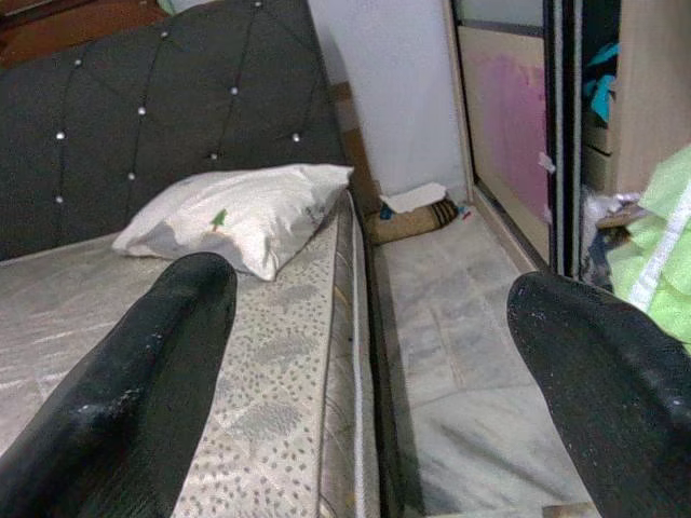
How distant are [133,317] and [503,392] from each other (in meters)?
1.074

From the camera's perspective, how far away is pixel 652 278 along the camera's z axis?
72.1 centimetres

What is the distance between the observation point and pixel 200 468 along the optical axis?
551 millimetres

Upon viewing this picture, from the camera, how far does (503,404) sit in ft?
3.276

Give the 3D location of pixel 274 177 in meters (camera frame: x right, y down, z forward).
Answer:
(-0.171, -0.187, 1.016)

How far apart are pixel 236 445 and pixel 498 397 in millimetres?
667

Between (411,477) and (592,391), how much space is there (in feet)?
3.077

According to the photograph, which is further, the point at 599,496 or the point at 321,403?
the point at 321,403

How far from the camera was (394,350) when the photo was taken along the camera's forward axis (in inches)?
48.27

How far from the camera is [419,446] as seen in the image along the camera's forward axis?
0.958m

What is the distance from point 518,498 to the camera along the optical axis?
822 millimetres

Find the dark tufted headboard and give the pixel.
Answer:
(163,119)

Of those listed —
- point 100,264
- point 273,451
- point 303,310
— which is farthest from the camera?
point 100,264

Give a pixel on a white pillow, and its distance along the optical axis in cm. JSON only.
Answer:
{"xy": [243, 216], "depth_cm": 96.3}

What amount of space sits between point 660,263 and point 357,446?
559 millimetres

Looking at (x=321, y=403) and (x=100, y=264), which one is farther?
(x=100, y=264)

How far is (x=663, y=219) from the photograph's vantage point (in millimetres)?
715

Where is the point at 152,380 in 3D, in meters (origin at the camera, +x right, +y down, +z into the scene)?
(-0.028, 0.017, 0.063)

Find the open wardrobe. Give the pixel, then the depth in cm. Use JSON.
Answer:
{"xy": [572, 119], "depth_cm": 96.3}

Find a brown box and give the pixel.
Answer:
[416,216]

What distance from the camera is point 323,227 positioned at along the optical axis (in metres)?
1.054
